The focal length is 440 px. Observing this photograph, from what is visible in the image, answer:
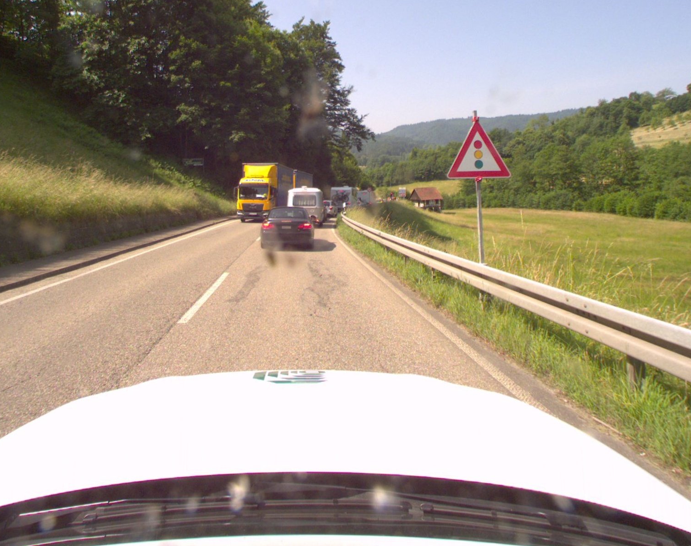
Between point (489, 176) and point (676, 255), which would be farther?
point (676, 255)

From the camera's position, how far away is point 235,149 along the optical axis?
40251 millimetres

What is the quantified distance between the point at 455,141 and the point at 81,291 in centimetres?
668

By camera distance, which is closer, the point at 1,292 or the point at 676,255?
the point at 1,292

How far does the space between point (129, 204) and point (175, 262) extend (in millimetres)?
8784

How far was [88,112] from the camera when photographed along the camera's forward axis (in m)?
37.0

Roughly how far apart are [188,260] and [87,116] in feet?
114

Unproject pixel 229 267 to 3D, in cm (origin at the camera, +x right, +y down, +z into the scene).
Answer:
(-276, -13, 1027)

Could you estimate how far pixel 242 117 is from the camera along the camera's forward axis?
37986mm

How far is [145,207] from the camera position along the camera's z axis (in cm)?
1917

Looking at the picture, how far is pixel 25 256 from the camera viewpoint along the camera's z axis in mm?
10252

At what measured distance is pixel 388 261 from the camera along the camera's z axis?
396 inches

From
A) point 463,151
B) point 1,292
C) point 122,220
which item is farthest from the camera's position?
point 122,220

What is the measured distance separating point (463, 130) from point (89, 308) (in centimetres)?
589

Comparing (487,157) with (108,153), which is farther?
(108,153)

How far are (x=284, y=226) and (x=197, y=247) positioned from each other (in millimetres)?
3194

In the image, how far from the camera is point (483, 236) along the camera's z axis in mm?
64544

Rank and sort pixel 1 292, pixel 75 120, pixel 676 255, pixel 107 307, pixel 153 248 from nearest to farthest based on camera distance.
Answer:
pixel 107 307 < pixel 1 292 < pixel 153 248 < pixel 75 120 < pixel 676 255

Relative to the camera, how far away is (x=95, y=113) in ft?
122

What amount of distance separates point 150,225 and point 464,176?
1749 cm

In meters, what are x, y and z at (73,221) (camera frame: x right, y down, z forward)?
(-8.50, -1.51, 12.80)

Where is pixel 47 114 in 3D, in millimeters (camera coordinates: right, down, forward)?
(-25778, -13185, 33734)

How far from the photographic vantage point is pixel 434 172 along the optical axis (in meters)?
5.86
